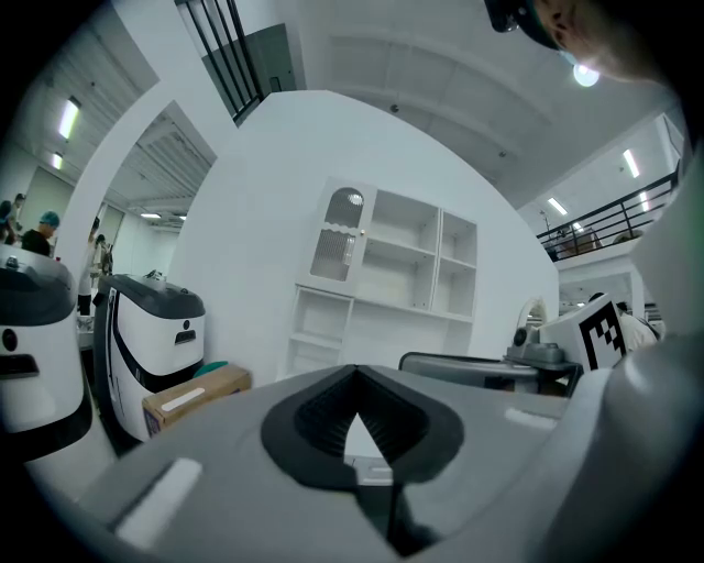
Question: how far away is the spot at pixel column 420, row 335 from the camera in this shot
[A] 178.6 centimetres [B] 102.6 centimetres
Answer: [B] 102.6 centimetres

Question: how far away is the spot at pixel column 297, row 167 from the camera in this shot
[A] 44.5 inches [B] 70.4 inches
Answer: [A] 44.5 inches

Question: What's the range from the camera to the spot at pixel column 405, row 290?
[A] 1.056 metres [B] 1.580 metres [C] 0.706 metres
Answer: [A] 1.056 metres

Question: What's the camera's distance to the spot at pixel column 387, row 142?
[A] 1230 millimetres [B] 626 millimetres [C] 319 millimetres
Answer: [A] 1230 millimetres

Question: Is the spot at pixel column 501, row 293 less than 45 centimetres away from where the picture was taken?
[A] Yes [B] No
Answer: [B] No

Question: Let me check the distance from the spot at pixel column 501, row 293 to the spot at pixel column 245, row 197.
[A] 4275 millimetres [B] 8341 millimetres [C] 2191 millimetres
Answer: [C] 2191 millimetres

